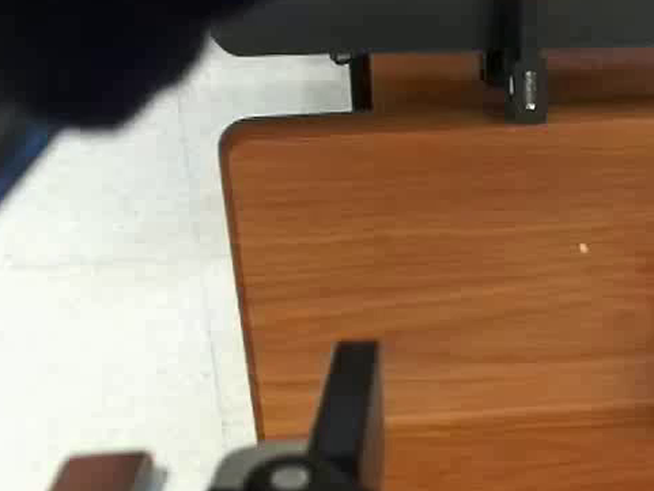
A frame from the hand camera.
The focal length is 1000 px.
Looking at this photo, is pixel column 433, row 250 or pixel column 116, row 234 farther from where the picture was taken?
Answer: It's pixel column 116, row 234.
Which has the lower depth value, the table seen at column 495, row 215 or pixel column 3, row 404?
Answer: The table seen at column 495, row 215 is the nearer one.
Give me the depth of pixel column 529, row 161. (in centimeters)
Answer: Roughly 52.4 cm from the viewpoint.
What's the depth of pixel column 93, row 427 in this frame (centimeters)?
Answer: Estimated at 155.2 cm.
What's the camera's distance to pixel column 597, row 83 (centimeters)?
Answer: The camera is 55.2 cm from pixel column 597, row 83.
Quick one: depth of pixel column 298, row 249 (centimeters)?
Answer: Looks like 55.2 cm.
